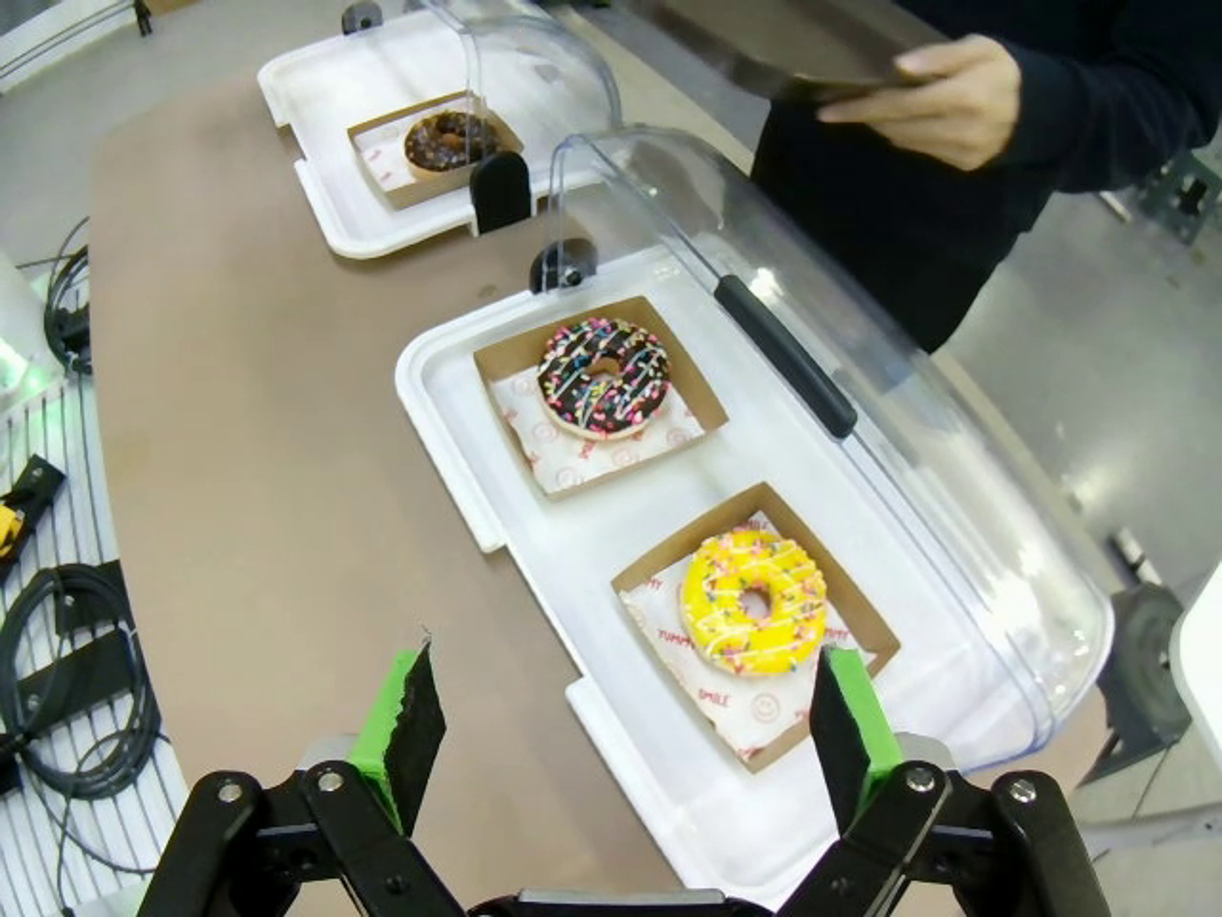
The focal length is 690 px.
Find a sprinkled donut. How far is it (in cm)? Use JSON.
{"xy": [604, 371], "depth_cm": 48.0}
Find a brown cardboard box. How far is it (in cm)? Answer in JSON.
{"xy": [863, 619], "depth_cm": 41.7}
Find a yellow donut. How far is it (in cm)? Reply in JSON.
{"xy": [739, 562], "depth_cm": 41.9}
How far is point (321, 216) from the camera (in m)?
0.559
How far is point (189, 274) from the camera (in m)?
0.556
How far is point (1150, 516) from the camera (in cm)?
158.2
